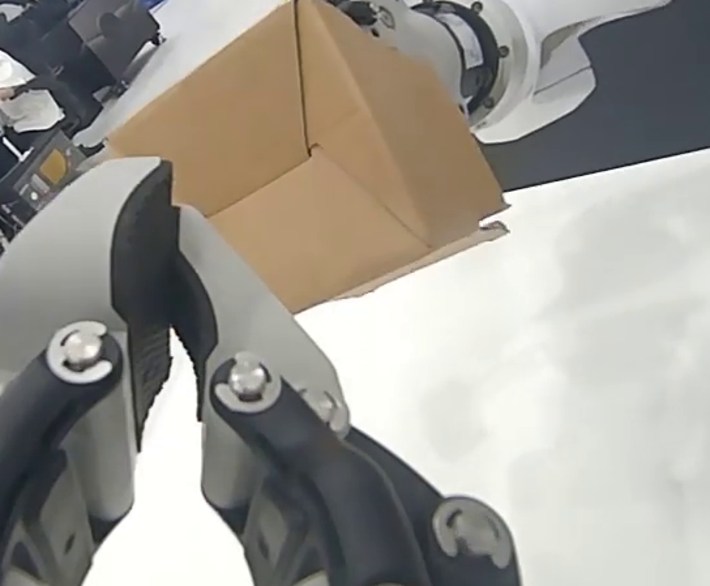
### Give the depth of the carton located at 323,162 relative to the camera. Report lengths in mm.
I'd say 168 millimetres.

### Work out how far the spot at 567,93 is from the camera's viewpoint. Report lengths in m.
It's about 0.381 metres away.

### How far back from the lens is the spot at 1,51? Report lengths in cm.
307.3 centimetres, roughly.

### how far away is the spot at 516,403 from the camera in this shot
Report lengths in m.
Roughly 0.493 metres from the viewpoint.

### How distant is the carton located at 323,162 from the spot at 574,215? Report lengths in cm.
Close to 44.7 centimetres.

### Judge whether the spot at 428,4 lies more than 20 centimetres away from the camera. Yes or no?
Yes.

